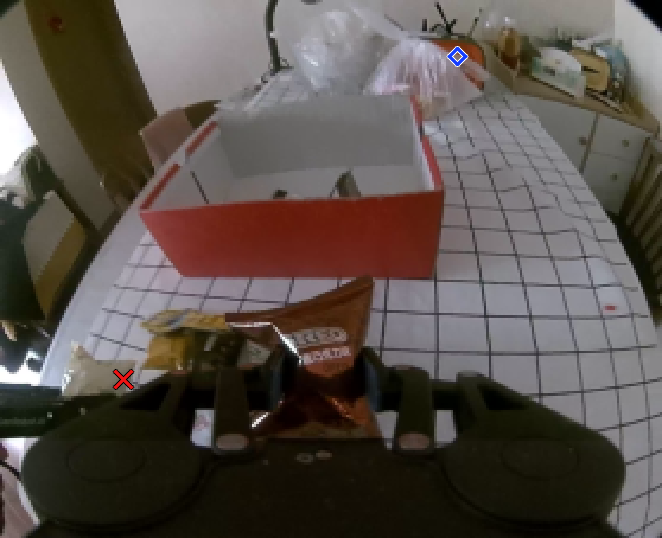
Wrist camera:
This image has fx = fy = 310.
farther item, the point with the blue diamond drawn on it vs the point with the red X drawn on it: the point with the blue diamond drawn on it
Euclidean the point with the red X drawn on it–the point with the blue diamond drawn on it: 0.67 m
